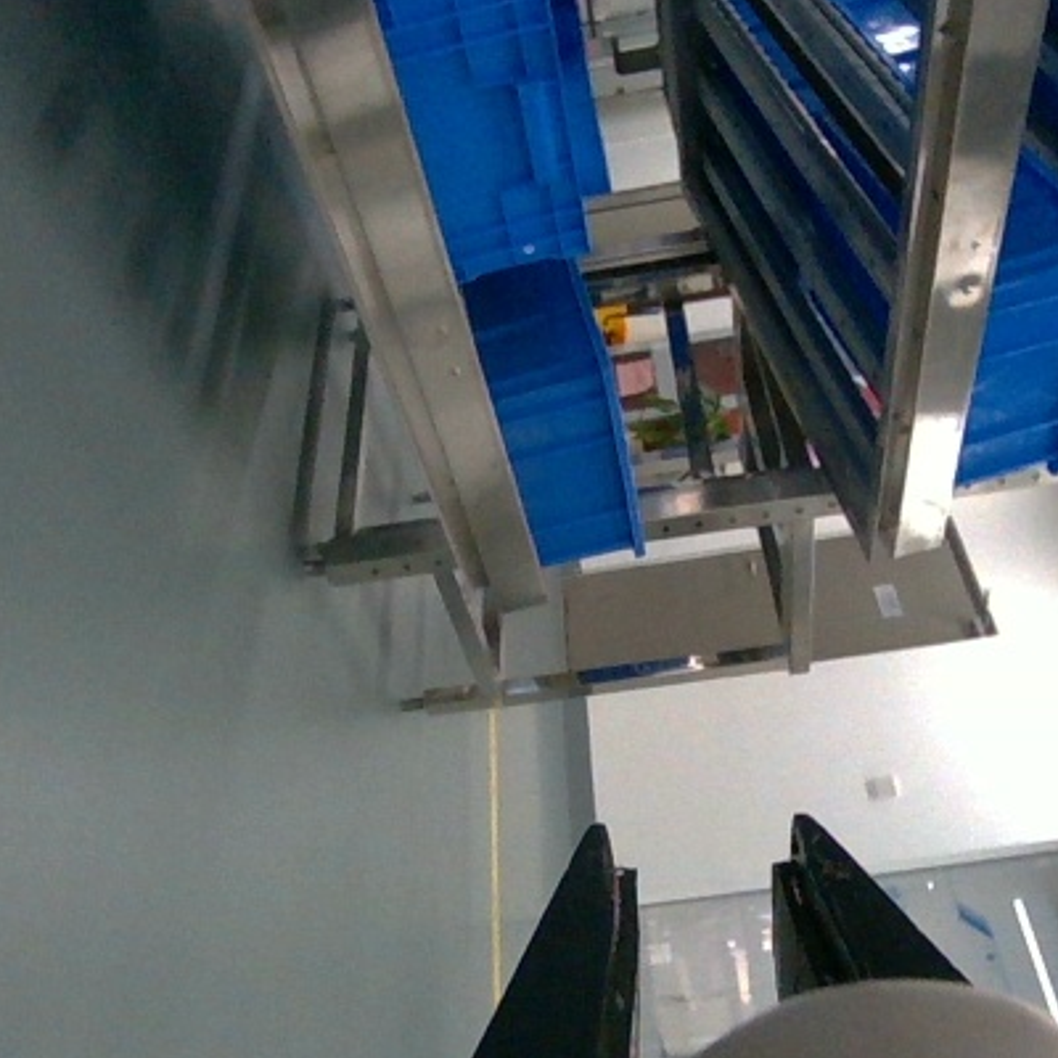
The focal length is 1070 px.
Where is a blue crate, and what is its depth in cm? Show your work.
Pixel: (591, 464)
Opposite edges: (503, 430), (617, 398)
Size in the image = sqrt((617 - 503)**2 + (430 - 398)**2) = 118 px
True size ~ 14.2 cm
Distance from the camera = focal length * true size / size in the image = 1070 * 14.2 / 118 = 128.8 cm
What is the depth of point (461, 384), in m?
1.147
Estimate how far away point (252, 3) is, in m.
0.817
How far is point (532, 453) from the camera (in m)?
1.300
